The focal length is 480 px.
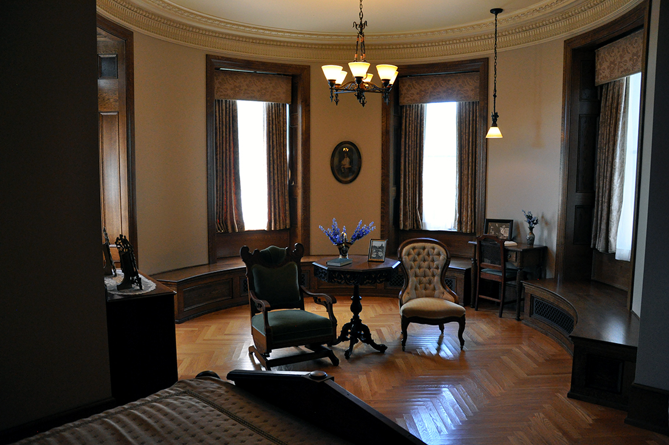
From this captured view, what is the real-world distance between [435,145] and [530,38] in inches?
72.5

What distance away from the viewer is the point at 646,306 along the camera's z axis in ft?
10.6

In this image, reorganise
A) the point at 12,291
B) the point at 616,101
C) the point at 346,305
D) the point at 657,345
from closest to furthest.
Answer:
the point at 12,291 → the point at 657,345 → the point at 616,101 → the point at 346,305

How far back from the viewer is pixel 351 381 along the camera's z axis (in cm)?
399

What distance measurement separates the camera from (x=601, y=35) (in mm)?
5059

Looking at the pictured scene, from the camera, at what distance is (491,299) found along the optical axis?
19.3 feet

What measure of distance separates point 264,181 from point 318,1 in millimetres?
2646

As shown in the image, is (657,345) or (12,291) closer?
(12,291)

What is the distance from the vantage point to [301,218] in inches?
276

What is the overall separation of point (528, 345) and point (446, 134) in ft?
10.8

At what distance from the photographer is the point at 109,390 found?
2889 mm

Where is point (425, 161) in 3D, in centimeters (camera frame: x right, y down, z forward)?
(133, -89, 710)

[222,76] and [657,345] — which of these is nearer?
[657,345]

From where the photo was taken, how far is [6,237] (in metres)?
2.47

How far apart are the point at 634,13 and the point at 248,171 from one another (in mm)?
4840

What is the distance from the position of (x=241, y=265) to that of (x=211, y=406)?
4.42 m

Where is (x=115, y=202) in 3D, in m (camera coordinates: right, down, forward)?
(-2.45, -0.23, 5.43)

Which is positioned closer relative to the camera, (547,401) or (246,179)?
(547,401)

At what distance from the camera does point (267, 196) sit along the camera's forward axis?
706 cm

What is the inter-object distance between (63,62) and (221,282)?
3835 millimetres

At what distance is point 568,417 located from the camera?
3377 millimetres

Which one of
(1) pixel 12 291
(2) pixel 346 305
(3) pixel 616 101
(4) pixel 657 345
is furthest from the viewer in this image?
(2) pixel 346 305

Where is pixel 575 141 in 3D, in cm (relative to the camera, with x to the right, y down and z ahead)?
(277, -93, 556)
